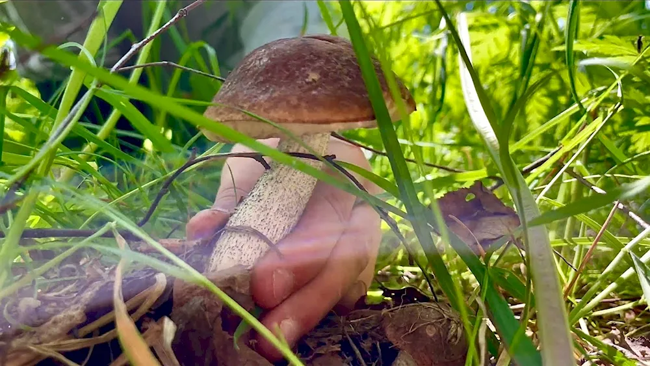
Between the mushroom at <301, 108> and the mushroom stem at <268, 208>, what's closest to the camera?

the mushroom

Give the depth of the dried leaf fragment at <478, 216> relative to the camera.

19.9 cm

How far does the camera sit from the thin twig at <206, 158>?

20.1 cm

